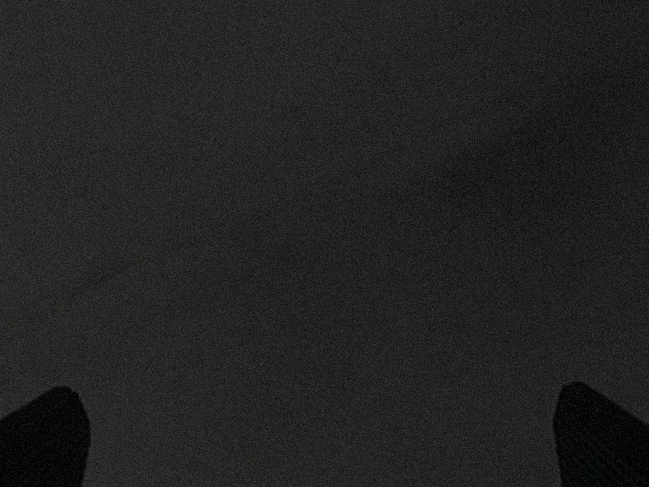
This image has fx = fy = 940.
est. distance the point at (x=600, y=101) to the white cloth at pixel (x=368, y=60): 5.2 centimeters
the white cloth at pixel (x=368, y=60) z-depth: 21.3 centimeters
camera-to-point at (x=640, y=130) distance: 19.9 centimeters
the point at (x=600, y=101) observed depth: 19.9 centimeters
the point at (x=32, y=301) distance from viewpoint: 26.4 centimeters
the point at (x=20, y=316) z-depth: 26.7 centimeters
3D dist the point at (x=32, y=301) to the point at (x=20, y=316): 0.7 centimeters
